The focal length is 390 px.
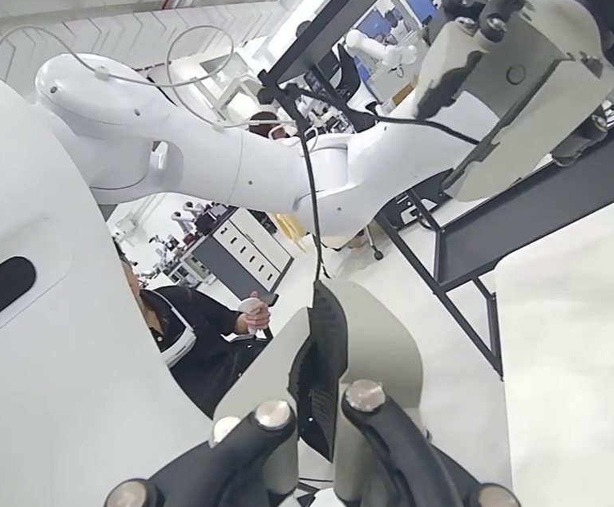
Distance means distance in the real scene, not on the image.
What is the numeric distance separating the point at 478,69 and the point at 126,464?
367 millimetres

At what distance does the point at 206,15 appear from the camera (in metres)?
4.744

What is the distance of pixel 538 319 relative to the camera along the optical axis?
435 millimetres

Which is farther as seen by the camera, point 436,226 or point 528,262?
point 436,226

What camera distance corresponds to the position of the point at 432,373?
1.331m

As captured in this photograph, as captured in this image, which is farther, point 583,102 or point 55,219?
point 55,219

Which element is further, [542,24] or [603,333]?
[603,333]

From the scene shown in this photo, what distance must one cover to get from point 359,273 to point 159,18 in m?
4.031

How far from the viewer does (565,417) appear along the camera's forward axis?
333 mm

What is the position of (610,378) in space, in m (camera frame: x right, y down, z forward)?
(0.274, 0.112, 0.328)

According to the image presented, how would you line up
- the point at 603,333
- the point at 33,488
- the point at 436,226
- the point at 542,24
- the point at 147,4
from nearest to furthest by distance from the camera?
1. the point at 542,24
2. the point at 33,488
3. the point at 603,333
4. the point at 436,226
5. the point at 147,4

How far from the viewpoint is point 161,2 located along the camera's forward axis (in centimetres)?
473.6

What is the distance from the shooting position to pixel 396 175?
44.2 centimetres

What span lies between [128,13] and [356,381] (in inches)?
219.28

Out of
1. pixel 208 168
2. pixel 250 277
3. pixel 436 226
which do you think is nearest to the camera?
pixel 208 168

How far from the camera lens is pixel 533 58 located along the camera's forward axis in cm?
17.2

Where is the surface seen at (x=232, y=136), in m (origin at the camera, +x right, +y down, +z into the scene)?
(-0.087, -0.136, 0.467)

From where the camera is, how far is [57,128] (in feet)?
1.205

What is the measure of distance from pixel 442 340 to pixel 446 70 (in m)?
1.391

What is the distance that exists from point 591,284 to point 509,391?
6.10 inches

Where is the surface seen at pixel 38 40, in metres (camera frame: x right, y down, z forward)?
(-2.702, -2.146, 4.052)

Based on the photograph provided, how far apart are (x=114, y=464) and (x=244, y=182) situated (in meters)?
0.311

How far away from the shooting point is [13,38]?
4007 millimetres
